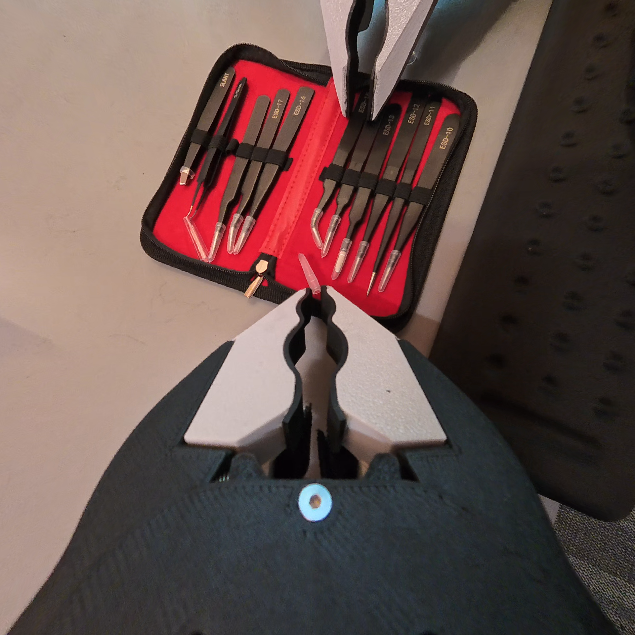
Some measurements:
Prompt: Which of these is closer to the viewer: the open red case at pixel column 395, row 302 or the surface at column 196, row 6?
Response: The open red case at pixel column 395, row 302, it seems.

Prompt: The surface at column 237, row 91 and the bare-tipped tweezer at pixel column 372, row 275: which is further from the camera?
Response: The farther one is the surface at column 237, row 91.

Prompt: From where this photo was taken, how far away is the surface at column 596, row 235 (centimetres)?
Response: Close to 13.5 centimetres.

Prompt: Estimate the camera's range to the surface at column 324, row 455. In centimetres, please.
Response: It's 15.1 centimetres away.

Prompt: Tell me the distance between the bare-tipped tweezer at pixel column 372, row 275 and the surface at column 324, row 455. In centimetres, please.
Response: I'd say 10.7 centimetres.

